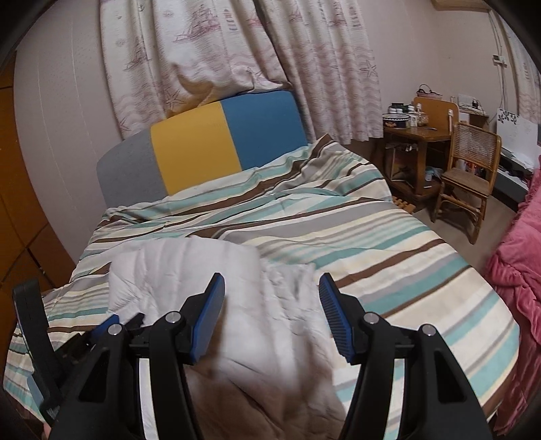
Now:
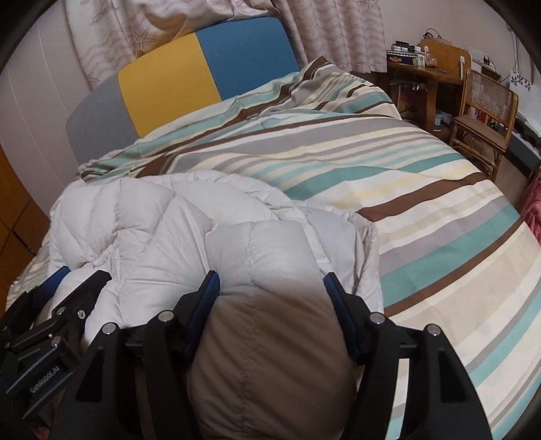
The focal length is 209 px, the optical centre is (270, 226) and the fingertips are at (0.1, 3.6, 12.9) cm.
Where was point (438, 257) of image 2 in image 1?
[392, 297]
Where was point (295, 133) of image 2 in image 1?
[309, 220]
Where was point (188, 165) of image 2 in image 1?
[235, 239]
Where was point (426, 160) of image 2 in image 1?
[395, 237]
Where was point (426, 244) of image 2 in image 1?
[385, 291]
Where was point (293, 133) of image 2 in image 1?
[307, 220]
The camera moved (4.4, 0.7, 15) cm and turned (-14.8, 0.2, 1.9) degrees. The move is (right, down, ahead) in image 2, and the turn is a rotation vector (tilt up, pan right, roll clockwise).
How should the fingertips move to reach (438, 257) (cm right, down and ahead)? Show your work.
In image 1: (392, 297)
Lens distortion: too large to triangulate
Depth by eye: about 12.7 cm
Right of the camera: about 13.7 cm
Down from the camera: about 2.5 cm
From the fingertips = (right, down, depth) - fingertips = (13.7, 2.5, 12.7) - (0.1, 3.6, 12.9) = (13.6, -1.1, -0.2) cm
Between the fingers? no
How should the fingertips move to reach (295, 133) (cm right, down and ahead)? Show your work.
In image 1: (309, 220)
Lens distortion: too large to triangulate
Depth by eye: about 28.5 cm
Right of the camera: about 3.7 cm
Down from the camera: about -13.8 cm
From the fingertips = (right, down, depth) - fingertips = (3.7, -13.8, 28.5) - (0.1, 3.6, 12.9) = (3.6, -17.4, 15.6) cm
Between the fingers? no
